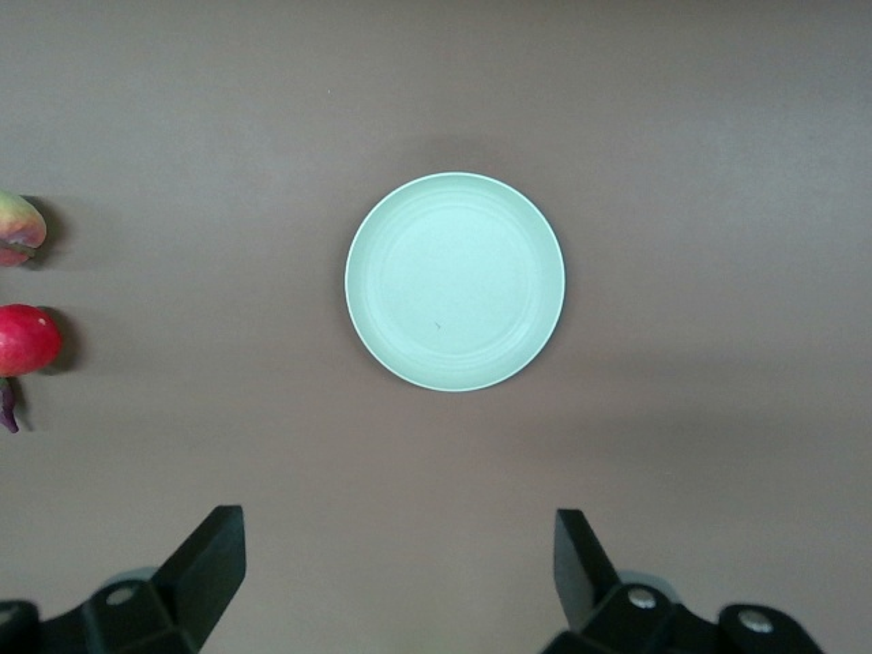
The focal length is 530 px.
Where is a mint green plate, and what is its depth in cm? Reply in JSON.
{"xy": [455, 266], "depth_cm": 55.9}
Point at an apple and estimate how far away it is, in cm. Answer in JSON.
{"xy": [22, 224], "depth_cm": 52.5}
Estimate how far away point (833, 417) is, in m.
0.578
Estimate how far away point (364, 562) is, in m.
0.623
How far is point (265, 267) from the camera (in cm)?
57.1
